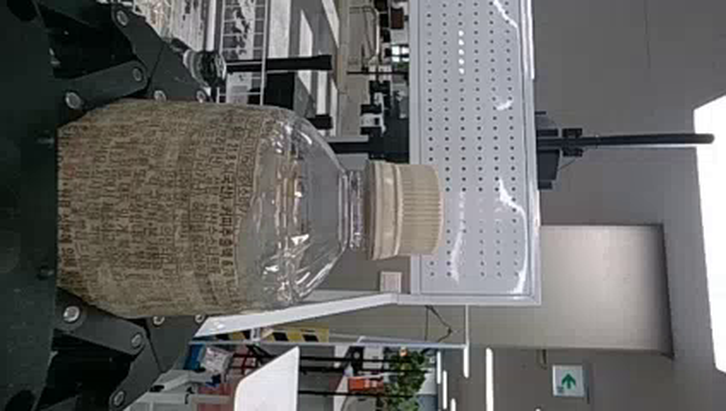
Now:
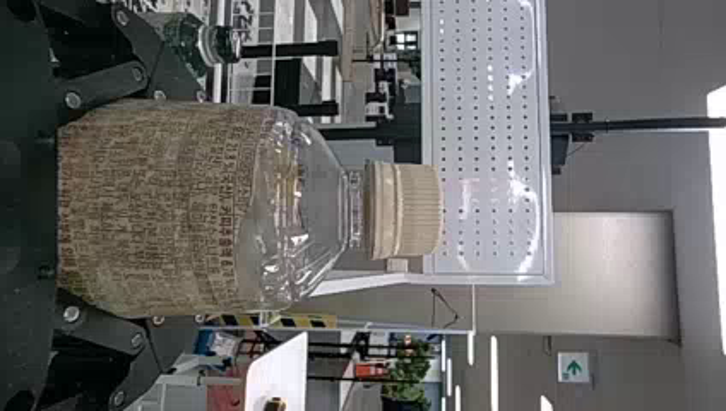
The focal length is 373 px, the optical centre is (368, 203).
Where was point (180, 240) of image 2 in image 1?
moved
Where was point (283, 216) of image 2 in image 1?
moved
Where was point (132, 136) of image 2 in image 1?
moved
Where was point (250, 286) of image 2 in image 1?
moved
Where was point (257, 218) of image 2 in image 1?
moved
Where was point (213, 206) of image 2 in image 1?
moved
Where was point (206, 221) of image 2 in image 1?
moved
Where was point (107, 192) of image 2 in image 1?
moved
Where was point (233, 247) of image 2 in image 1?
moved
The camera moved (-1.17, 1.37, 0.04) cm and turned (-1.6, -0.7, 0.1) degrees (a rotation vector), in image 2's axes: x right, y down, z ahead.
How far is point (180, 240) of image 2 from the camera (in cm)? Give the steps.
Same point in image 1: it moved, so can't triangulate
Depth ≈ 8.9 cm
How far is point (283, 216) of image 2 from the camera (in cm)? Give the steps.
Same point in image 1: it moved, so can't triangulate
Depth ≈ 9.4 cm
